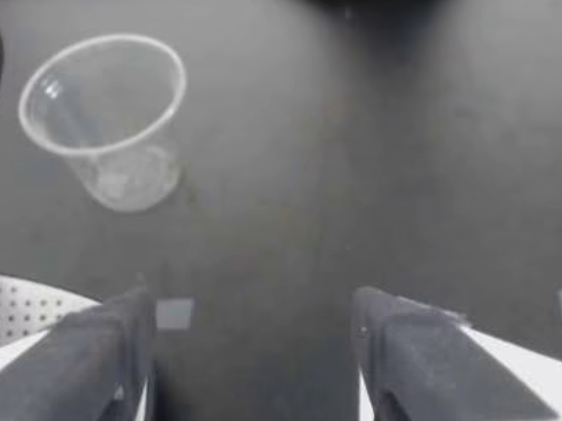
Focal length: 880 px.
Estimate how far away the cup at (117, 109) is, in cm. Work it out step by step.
Physical size ≈ 9.4 cm
Edges: (58, 53), (180, 169)
Apparent size = √((180 - 58)² + (169 - 53)²) = 168 px
Distance = focal length · physical size / apparent size = 880 · 9.4 / 168 = 49.2 cm
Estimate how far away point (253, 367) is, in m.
0.45
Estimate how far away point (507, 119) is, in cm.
52.0
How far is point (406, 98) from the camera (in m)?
0.54
